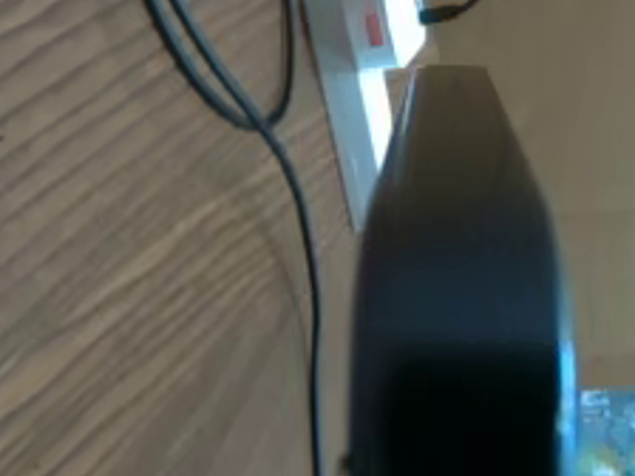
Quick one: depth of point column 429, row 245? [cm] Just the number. 6.3
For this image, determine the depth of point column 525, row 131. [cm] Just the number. 91.9
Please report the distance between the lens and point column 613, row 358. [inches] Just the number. 38.3
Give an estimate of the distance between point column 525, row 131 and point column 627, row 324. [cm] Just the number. 23.7
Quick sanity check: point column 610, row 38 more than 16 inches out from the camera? Yes
